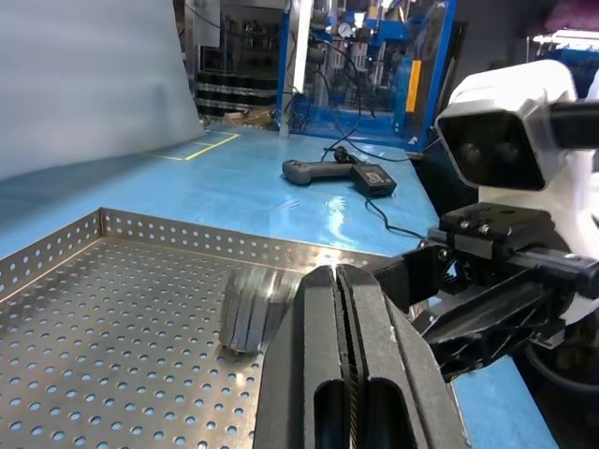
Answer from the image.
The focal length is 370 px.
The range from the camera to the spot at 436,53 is 1.217 m.
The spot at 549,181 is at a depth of 0.150 m.
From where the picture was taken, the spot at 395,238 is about 0.573 m away.
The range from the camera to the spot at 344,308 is 0.079 m.
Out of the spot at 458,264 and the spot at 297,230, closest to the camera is the spot at 458,264.
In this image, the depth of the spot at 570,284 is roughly 0.133 m.
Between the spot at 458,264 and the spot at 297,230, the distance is 0.391 m.
